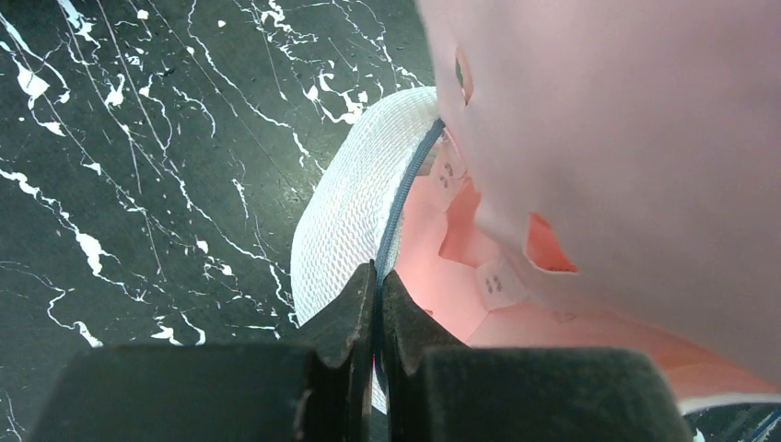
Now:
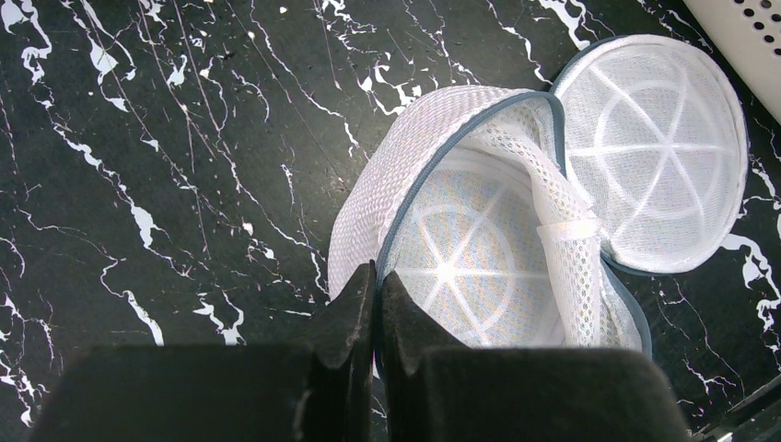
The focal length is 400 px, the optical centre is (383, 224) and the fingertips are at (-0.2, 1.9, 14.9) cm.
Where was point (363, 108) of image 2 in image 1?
[310, 117]
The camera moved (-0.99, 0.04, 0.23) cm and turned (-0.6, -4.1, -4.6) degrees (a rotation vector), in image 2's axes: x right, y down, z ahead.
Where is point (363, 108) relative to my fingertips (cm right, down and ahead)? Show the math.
Match in image 1: (310, 117)
Lens distortion: small
Corrected for the turn = (310, 117) rotated by (0.6, 4.1, 4.6) degrees = (348, 109)
Disparity in x = 348 - 363 = -15 px
Pixels from centre = 348 - 383 = -35 px
Depth = (focal length × move right - pixels from centre × move ahead) / disparity = (400 × (-0.99) - (-35) × 0.23) / (-15) = (-396 - (-8.05)) / (-15) = -387.95 / (-15) = 25.9 cm
Right of the camera = (x - centre x) × depth / focal length = (363 - 383) × 25.9 / 400 = -1.3 cm
Down from the camera = (y - centre y) × depth / focal length = (108 - 224) × 25.9 / 400 = -7.5 cm
Offset = (right, down, depth) - fingertips = (-1.3, -7.5, 25.9) - (-0.2, 1.9, 14.9) = (-1.1, -9.4, 11.0) cm
Would closing now pinch that exact spot? no
